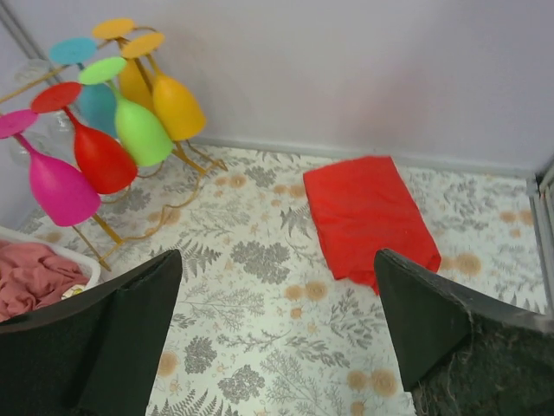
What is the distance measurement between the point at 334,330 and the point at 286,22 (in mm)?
552

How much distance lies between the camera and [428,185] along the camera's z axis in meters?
0.727

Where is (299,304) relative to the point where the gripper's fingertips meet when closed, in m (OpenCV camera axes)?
(0.036, 0.148, 0.459)

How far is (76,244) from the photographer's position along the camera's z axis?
750mm

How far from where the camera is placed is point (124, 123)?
56.1 cm

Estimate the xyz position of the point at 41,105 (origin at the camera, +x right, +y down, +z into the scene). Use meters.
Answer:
(-0.338, -0.151, 0.473)

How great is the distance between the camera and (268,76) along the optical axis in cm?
71.5

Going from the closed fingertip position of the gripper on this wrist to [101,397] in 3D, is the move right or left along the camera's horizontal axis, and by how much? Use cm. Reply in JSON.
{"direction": "left", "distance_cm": 4.4}

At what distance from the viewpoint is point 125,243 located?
73.6 centimetres

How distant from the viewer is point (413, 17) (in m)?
0.551

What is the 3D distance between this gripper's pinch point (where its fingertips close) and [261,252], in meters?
0.535

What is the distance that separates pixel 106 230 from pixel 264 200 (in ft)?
1.105

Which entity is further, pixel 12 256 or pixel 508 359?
pixel 12 256

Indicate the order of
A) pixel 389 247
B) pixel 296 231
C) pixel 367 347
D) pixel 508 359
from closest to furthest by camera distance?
pixel 508 359 → pixel 367 347 → pixel 389 247 → pixel 296 231

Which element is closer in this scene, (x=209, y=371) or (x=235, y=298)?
(x=209, y=371)

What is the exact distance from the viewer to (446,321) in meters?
0.086

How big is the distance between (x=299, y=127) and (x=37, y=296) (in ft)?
2.036

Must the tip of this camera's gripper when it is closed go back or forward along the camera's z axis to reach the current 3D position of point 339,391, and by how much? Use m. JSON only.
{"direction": "forward", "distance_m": 0.370}

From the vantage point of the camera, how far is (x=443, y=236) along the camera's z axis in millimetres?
652

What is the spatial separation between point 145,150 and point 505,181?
72.5 cm

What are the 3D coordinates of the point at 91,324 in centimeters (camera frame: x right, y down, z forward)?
(-4.4, 2.6, 7.9)

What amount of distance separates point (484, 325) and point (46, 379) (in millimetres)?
88

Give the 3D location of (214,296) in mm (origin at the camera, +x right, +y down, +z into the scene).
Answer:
(-124, 160, 637)

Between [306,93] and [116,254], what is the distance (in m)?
0.533

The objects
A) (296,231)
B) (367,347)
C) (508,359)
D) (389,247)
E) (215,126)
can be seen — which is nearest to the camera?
(508,359)

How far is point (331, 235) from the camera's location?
64.0 cm

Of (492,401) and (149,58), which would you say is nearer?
(492,401)
